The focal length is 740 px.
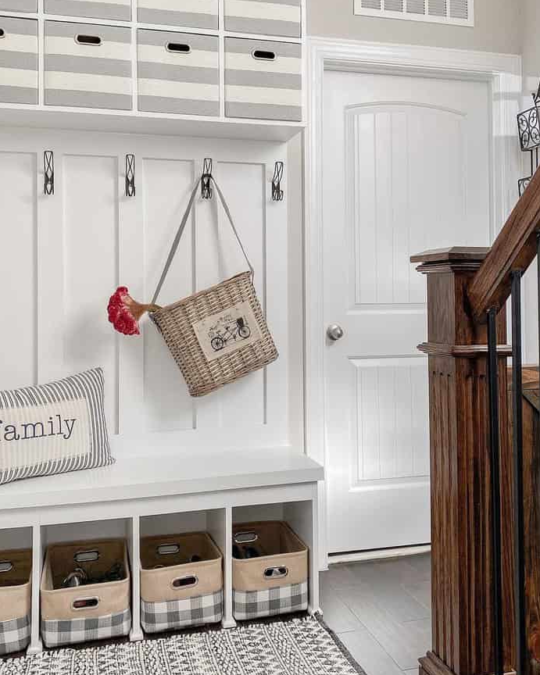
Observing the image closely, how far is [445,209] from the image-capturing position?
125 inches

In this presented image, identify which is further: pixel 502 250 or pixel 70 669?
pixel 70 669

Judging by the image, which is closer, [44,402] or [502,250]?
[502,250]

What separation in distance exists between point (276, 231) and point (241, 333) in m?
0.47

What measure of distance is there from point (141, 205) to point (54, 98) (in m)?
0.52

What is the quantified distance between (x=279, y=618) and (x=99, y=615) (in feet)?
1.95

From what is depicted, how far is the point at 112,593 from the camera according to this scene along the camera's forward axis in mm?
2373

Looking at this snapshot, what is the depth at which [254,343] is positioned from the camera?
2.74 metres

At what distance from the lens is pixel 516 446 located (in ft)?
3.82

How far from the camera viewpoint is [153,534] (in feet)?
9.29

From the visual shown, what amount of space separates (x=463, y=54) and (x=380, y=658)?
2370mm

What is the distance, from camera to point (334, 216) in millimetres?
3040

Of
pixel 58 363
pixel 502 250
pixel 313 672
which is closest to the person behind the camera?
pixel 502 250

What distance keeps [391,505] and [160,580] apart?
113 cm

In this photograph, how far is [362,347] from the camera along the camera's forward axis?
3086 mm

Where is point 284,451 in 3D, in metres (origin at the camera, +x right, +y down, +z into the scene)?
(0.06, 0.43, 2.84)

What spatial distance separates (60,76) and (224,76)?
1.79 feet

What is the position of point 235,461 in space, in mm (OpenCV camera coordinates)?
(-121, 438, 2669)

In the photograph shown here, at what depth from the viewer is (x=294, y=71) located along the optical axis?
8.48 feet

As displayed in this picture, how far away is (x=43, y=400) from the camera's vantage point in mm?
2478

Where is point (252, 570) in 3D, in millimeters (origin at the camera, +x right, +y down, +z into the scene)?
(-56, 769, 2506)

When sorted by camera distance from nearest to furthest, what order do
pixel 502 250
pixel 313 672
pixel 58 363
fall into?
pixel 502 250
pixel 313 672
pixel 58 363

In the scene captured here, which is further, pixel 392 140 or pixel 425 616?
pixel 392 140
